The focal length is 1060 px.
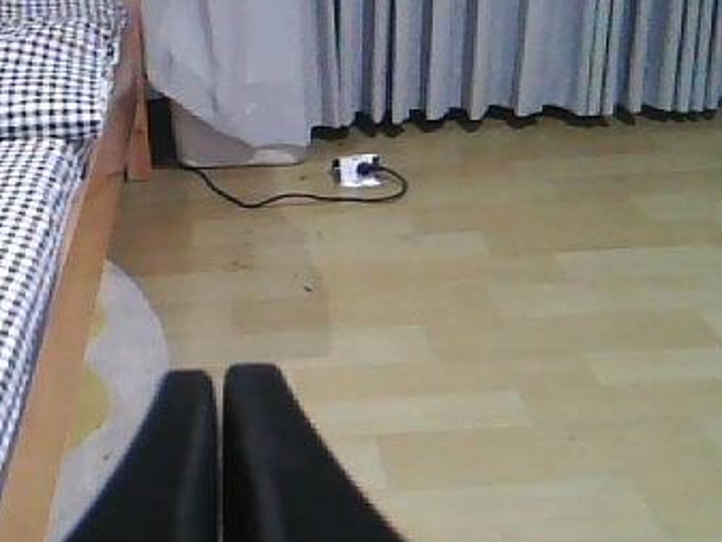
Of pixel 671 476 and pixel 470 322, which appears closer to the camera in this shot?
pixel 671 476

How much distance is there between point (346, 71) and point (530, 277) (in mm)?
856

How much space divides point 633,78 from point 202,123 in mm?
1111

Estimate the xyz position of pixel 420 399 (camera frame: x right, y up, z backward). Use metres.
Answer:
(0.095, -0.207, -1.786)

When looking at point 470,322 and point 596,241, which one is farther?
point 596,241

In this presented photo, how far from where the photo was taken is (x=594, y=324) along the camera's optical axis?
2.00 metres

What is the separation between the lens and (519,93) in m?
2.83

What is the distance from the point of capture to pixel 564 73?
284.6cm

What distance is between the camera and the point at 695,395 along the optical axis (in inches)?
71.35

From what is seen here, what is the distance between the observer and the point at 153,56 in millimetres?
2464

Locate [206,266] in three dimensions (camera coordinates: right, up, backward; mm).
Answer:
(-314, 7, -2181)

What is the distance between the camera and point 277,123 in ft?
8.48

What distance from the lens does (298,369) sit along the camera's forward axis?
1.86 meters

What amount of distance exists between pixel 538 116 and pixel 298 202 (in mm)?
816

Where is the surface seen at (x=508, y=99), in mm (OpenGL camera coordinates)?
(390, 456, -2882)

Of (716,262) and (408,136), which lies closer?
(716,262)

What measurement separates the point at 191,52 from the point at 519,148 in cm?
86.4

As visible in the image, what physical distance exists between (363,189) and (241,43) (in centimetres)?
45.4

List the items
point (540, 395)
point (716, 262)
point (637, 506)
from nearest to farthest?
point (637, 506) < point (540, 395) < point (716, 262)

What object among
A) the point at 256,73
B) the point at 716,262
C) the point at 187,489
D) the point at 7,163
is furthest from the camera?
the point at 256,73

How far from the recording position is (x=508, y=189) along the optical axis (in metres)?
2.53

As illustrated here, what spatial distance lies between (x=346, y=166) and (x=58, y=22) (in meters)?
0.96

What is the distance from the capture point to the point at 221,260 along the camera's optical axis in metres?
2.21
